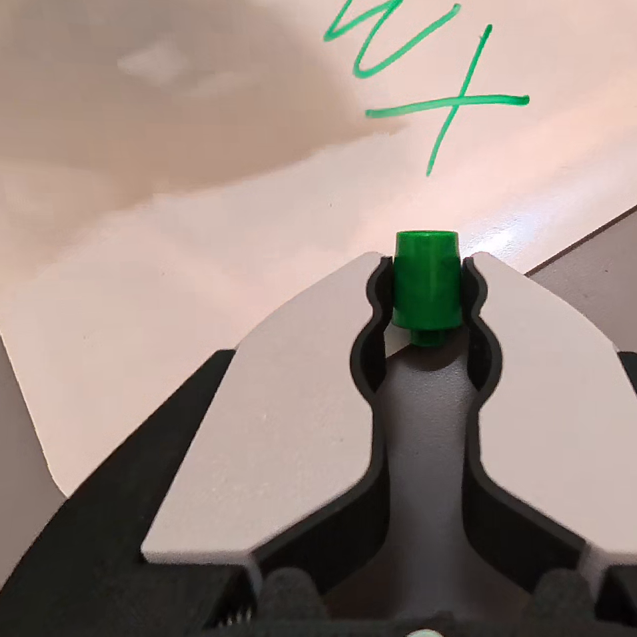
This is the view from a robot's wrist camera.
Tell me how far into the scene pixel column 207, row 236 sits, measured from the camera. About 16.7 cm.
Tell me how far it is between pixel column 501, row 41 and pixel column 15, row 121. About 15.8 cm.
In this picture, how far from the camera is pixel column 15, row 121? About 19.3 cm.
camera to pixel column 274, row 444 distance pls About 8.1 cm.
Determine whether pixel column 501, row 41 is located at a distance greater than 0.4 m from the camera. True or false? False.
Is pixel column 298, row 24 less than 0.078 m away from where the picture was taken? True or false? False.
